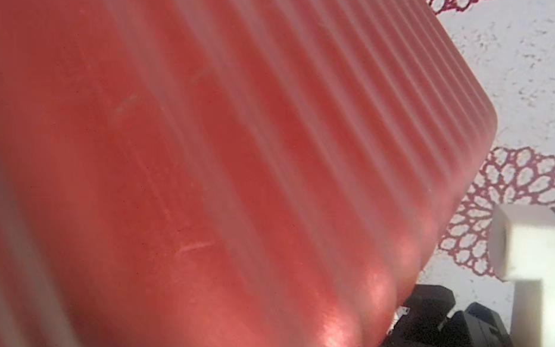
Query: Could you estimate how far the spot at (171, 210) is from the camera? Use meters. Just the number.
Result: 0.082
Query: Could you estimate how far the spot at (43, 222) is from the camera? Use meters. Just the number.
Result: 0.068
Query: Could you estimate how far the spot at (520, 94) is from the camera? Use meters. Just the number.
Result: 0.669
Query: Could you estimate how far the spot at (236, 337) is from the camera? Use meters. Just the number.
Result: 0.085
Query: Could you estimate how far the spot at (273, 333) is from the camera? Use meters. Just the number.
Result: 0.093
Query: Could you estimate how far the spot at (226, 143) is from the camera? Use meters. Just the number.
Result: 0.101
